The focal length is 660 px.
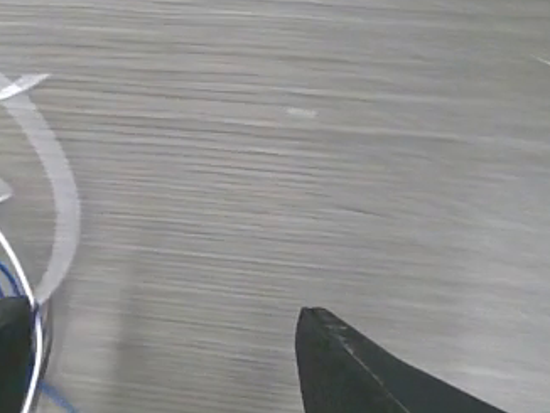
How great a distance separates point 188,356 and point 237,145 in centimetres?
8.2

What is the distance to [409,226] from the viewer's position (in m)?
0.250

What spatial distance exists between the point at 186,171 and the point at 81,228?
0.046 metres

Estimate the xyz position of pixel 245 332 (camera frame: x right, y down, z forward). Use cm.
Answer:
(-1.1, 4.6, 23.8)

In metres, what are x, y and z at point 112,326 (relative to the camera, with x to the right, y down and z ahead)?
(-0.060, 0.044, 0.237)

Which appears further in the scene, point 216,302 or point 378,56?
point 378,56

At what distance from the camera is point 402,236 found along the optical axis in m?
0.249

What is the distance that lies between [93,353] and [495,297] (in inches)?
5.70

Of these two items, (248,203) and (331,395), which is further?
(248,203)

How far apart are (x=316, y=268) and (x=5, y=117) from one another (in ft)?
0.449

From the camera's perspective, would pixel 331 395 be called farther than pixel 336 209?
No

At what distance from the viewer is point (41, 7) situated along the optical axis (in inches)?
10.56

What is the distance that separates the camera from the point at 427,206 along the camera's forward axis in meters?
0.252

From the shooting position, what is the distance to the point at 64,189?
249mm

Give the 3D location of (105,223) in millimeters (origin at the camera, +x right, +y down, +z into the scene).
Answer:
(-65, 6, 247)

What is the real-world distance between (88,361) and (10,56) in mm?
129

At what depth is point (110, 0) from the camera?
26.9cm

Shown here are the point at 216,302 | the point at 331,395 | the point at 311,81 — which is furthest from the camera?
the point at 311,81

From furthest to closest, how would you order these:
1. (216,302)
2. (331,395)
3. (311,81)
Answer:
(311,81) → (216,302) → (331,395)

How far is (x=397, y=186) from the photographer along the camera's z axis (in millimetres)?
253

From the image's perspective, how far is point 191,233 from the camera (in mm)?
247

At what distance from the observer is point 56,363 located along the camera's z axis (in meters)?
0.233

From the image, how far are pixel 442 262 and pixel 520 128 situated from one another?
58 mm
